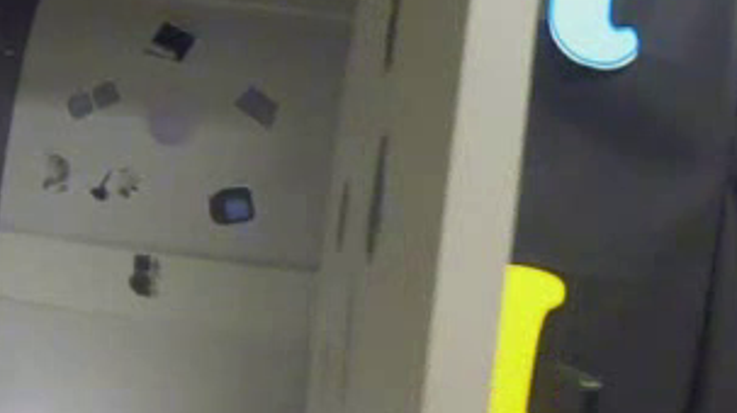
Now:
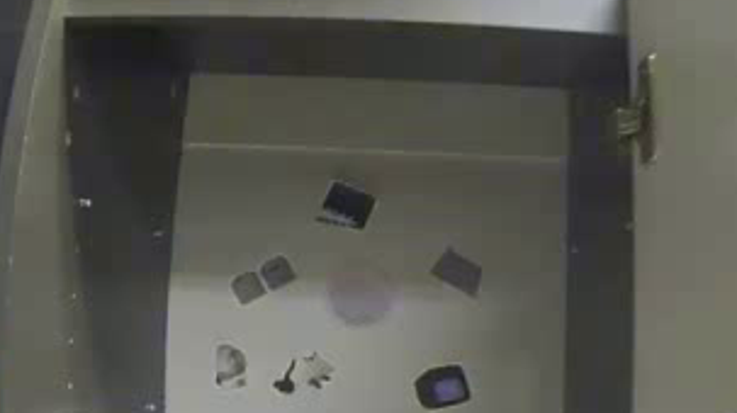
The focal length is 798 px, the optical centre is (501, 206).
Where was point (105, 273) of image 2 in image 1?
out of view
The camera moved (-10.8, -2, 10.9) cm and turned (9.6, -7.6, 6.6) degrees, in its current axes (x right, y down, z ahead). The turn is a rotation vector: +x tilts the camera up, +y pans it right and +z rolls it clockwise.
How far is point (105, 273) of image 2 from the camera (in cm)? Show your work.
Same point in image 1: out of view, so can't triangulate
Depth by eye ≈ 50.3 cm
